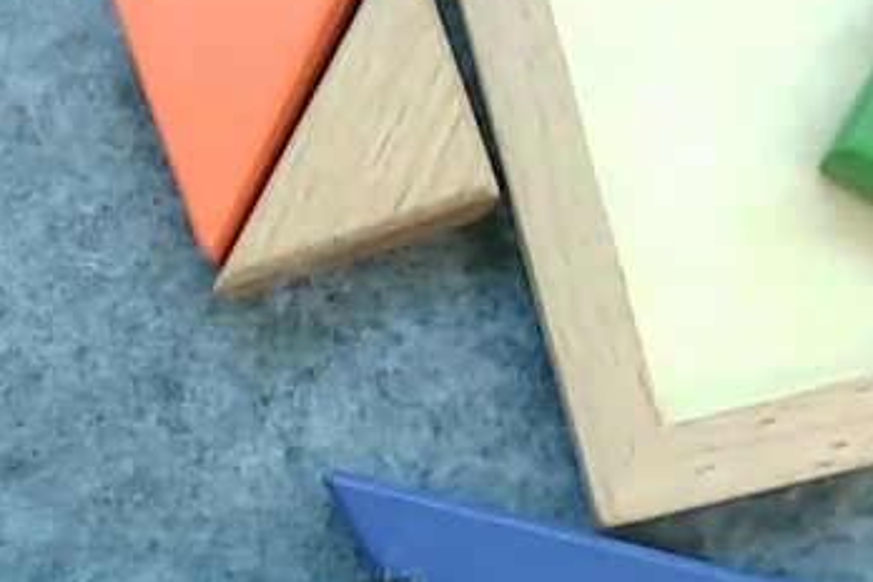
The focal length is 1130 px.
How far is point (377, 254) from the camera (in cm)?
13.4
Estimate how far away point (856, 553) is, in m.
0.13
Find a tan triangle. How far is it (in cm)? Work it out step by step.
Location: (380, 169)
Opposite edges: (306, 108), (493, 205)
Apparent span = sqrt((493 - 306)^2 + (205 - 108)^2) = 211 px
Real span ≈ 2.4 cm
Depth = focal length * real span / apparent span = 1130 * 2.4 / 211 = 12.9 cm
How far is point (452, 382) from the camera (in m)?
0.13
